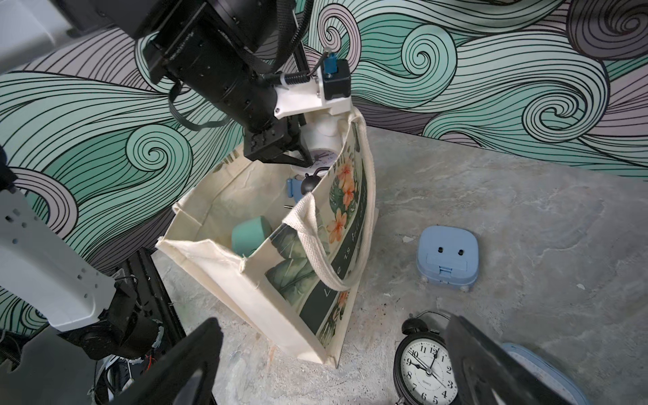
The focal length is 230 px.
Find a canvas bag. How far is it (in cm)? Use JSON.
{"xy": [289, 289], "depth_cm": 22.7}
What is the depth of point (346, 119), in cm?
31.4
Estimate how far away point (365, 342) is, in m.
0.354
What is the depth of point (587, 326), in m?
0.304
